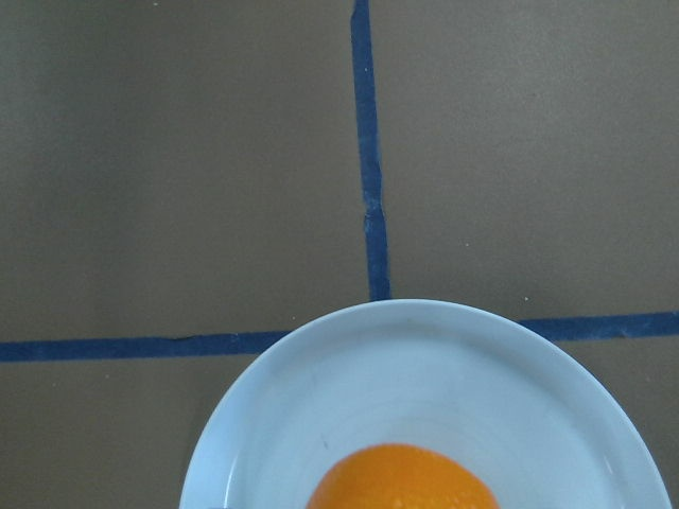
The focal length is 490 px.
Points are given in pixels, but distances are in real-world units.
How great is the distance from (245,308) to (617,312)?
0.165 metres

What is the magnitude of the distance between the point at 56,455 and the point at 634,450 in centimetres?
25.1

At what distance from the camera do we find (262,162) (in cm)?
24.4

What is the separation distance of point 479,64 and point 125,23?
0.192 metres

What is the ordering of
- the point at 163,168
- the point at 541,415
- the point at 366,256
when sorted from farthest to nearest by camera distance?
the point at 163,168, the point at 366,256, the point at 541,415

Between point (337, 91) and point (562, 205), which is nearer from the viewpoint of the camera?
point (562, 205)

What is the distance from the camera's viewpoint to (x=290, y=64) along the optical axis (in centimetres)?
25.1

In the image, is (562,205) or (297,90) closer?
(562,205)

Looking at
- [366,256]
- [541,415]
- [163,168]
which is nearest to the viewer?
[541,415]

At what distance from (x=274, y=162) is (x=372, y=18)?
9.0 cm

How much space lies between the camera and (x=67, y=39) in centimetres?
27.4

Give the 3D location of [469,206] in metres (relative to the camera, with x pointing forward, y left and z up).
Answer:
(0.226, -0.059, 0.022)

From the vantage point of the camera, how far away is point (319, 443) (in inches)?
8.34

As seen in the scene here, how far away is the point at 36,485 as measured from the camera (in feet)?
0.753

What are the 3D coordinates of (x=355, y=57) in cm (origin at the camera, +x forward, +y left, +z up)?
(24.7, -0.8, 9.8)

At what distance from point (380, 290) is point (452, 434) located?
6.8cm

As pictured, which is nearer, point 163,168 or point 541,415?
point 541,415

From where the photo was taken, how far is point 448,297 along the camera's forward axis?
22.0cm

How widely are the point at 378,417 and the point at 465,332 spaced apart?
5.2 cm

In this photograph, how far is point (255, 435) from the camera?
0.213 meters

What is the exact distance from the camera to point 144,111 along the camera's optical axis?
0.258m

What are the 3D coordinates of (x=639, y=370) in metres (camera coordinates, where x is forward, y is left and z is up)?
(0.204, -0.124, -0.049)

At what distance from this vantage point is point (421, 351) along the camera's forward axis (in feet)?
0.691
